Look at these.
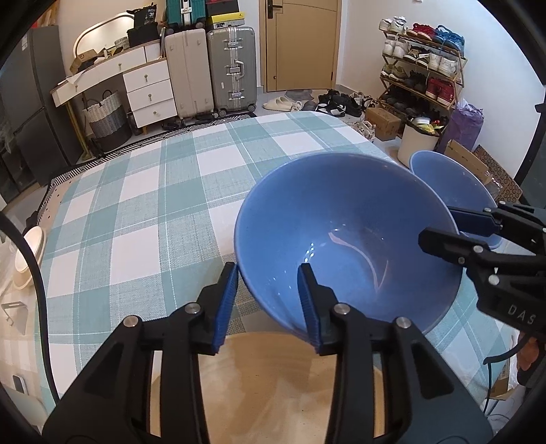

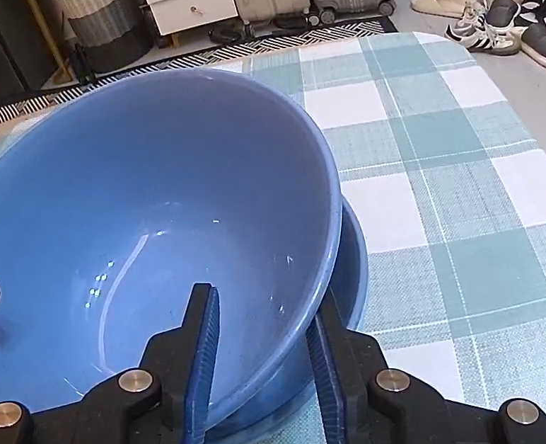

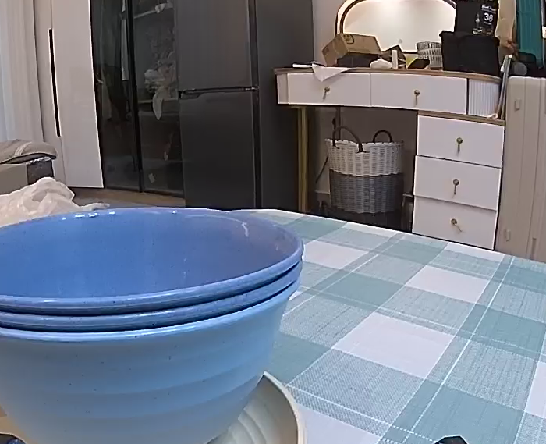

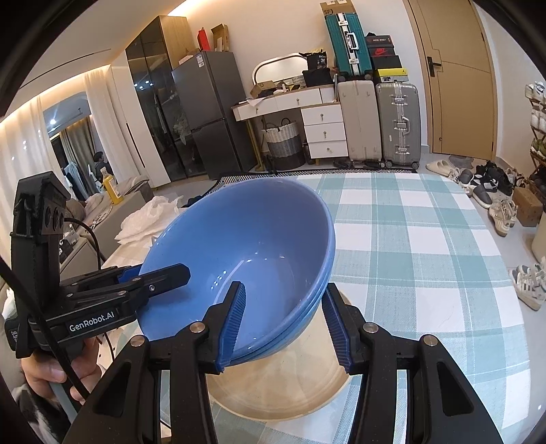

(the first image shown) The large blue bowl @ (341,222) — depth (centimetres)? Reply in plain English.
The large blue bowl @ (341,222) sits about 24.4 cm away.
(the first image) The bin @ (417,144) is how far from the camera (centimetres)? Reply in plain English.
Roughly 121.2 cm.
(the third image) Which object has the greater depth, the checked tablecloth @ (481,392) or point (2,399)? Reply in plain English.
The farther one is the checked tablecloth @ (481,392).
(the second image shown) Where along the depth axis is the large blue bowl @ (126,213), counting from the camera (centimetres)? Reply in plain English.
Close to 21.1 cm.
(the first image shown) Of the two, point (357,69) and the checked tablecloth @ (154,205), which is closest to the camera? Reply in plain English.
Closer: the checked tablecloth @ (154,205)
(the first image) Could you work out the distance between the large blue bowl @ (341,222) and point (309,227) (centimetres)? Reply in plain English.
roughly 4.3 cm
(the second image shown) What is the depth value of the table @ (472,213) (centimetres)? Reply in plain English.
About 33.1 cm from the camera.
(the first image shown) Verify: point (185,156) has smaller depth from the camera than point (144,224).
No
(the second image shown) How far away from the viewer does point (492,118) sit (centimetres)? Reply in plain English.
Point (492,118) sits about 40.3 cm away.
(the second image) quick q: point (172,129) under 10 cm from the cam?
No
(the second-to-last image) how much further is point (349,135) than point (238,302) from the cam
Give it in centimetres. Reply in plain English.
Depth difference is 230.7 cm.
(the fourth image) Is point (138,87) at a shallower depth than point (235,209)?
No
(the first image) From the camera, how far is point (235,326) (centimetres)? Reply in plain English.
Point (235,326) sits about 21.7 cm away.
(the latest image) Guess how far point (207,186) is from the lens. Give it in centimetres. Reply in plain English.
About 247.8 cm.
